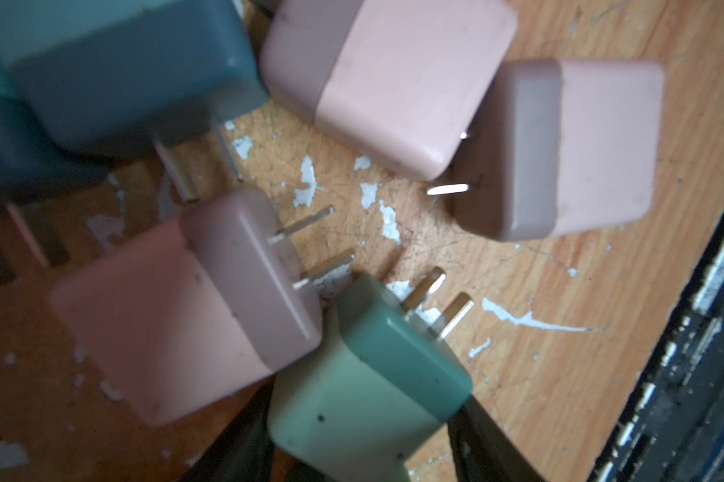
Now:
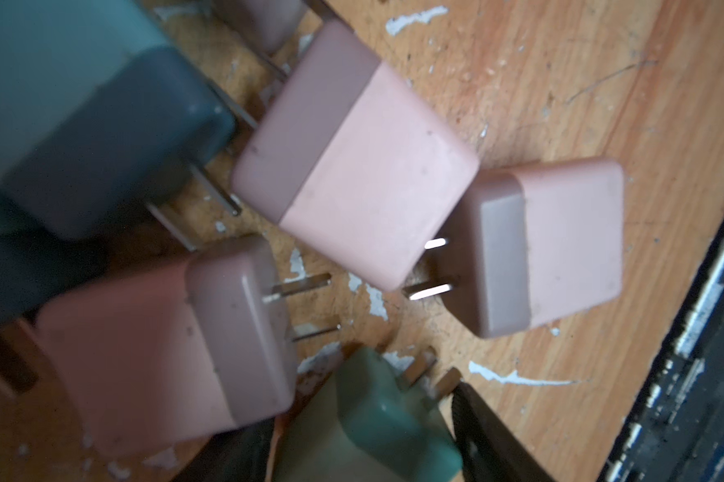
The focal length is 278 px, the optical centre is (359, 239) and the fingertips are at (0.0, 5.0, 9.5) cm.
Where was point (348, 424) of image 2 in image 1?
[350, 338]
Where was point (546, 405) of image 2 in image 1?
[559, 353]
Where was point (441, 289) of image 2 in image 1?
[461, 188]
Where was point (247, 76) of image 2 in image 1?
out of view
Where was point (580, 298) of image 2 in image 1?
[609, 207]
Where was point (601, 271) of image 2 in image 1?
[632, 182]
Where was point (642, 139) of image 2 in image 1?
[671, 67]
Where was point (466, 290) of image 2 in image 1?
[489, 189]
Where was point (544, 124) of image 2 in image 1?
[571, 41]
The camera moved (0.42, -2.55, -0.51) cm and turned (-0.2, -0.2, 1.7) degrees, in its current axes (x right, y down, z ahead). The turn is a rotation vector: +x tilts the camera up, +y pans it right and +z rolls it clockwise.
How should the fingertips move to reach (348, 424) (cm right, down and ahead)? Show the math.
In image 1: (350, 338)
Lens distortion: small
Without the rotation = (350, 338) rotated by (0.2, 0.2, -1.7) degrees = (354, 337)
Parallax in y = 337 - 424 = -87 px
Pixels from centre = 337 - 239 = 98 px
Depth = (focal length · move down - pixels from centre · move ahead) / parallax = (278 · (-2.55) - 98 · (-0.51)) / (-87) = (-708.9 - (-49.98)) / (-87) = -658.92 / (-87) = 7.6 cm
Right of the camera ≈ -0.3 cm
Down from the camera ≈ 4.7 cm
Offset = (right, down, depth) - fingertips = (-0.3, 4.7, 7.6) - (0.0, 5.0, 9.5) = (-0.3, -0.3, -1.9) cm
Is that point where the fingertips would close? maybe
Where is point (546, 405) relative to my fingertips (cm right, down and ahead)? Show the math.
In image 1: (559, 353)
Lens distortion: small
Without the rotation = (559, 353) rotated by (0.2, 0.2, -1.7) degrees = (563, 346)
Parallax in y = 346 - 405 = -59 px
Pixels from centre = 346 - 239 = 107 px
Depth = (focal length · move down - pixels from centre · move ahead) / parallax = (278 · (-2.55) - 107 · (-0.51)) / (-59) = (-708.9 - (-54.57)) / (-59) = -654.33 / (-59) = 11.1 cm
Right of the camera ≈ 7.5 cm
Down from the camera ≈ 6.2 cm
Offset = (right, down, depth) - fingertips = (7.5, 6.2, 11.1) - (0.0, 5.0, 9.5) = (7.5, 1.2, 1.6) cm
Is that point where the fingertips would close? no
